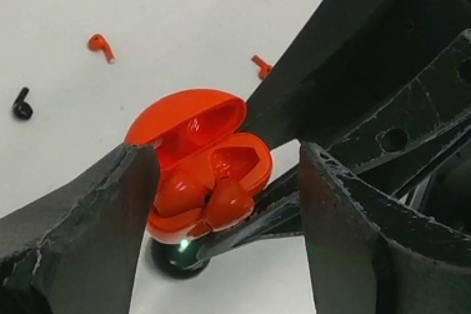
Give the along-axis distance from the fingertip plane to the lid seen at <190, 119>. 14 mm
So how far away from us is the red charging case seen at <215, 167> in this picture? 167 mm
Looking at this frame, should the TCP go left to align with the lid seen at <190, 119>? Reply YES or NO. YES
